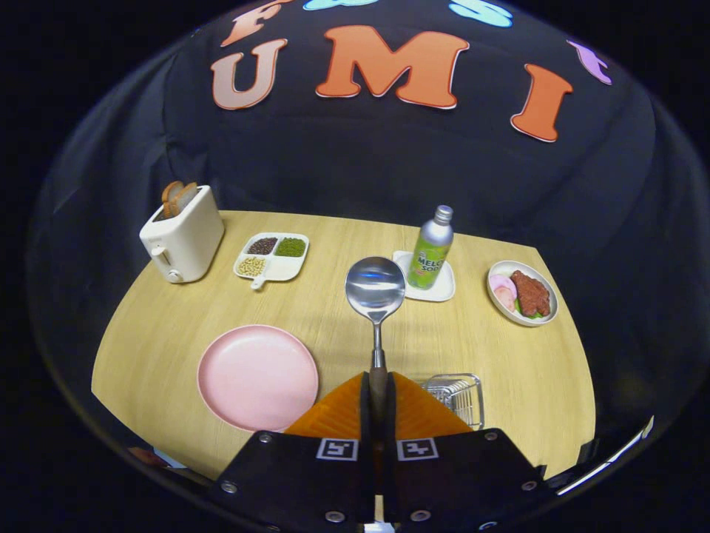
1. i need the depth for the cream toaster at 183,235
0.394 meters.
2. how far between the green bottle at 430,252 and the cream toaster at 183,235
0.474 meters.
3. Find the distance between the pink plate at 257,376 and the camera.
0.320 meters.
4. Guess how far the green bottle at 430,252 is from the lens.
0.386 meters.
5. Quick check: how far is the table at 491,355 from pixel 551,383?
0.154 meters.
